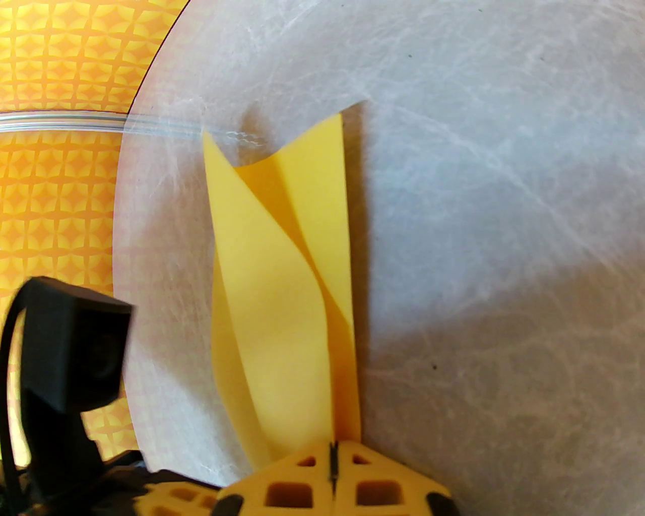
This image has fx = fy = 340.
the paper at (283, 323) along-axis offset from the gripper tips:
2.5 cm
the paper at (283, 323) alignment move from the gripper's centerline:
Left 1.5 cm, up 2.7 cm
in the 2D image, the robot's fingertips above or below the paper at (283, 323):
Below
